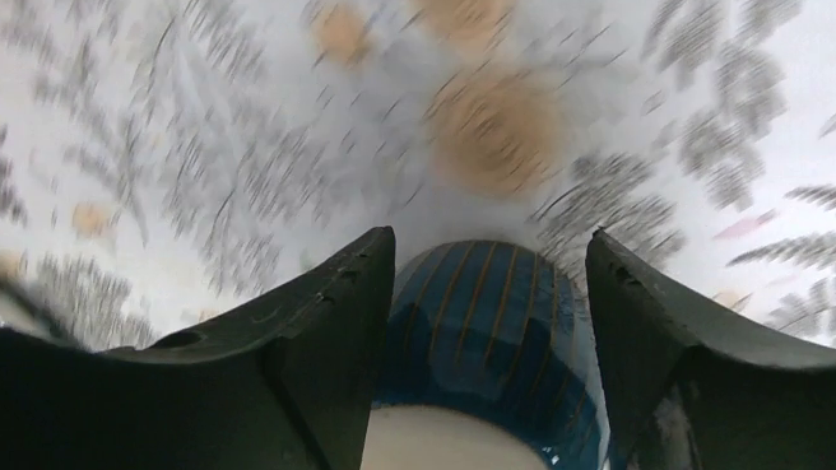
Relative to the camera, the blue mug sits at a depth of 13.0 cm.
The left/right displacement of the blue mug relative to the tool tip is 0.1 cm to the right.
